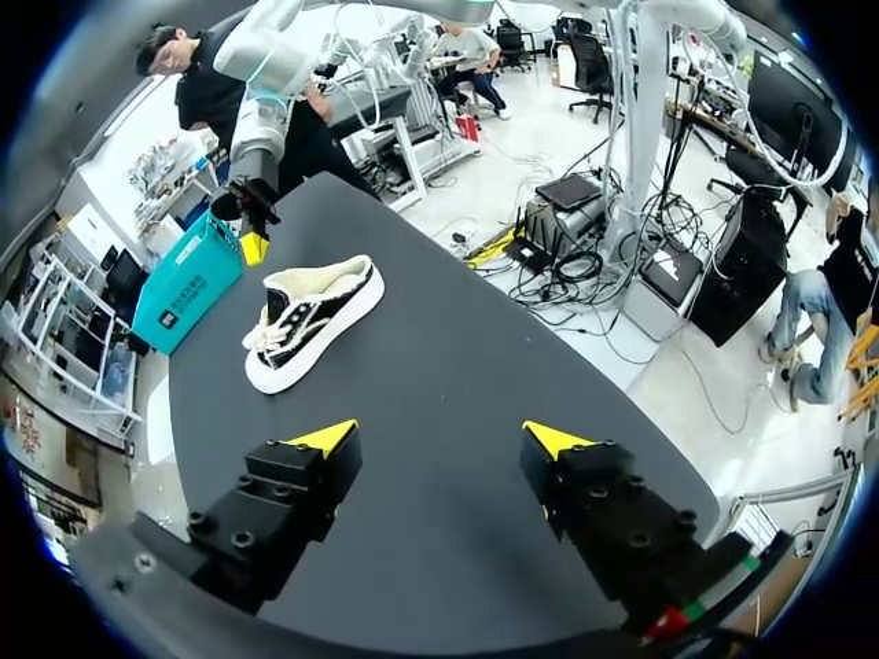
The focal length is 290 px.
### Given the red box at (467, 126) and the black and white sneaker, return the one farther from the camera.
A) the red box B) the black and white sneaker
A) the red box

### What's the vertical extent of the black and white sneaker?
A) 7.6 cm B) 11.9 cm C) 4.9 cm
B) 11.9 cm

